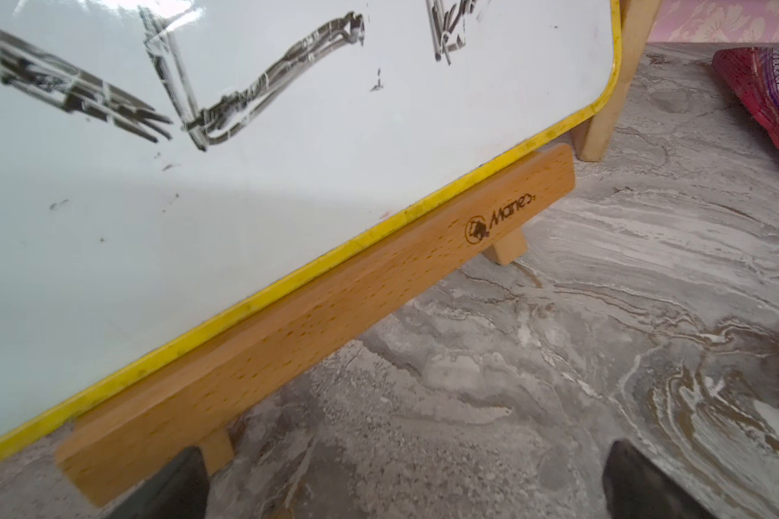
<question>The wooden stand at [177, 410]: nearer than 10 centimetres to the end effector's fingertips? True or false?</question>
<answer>True.</answer>
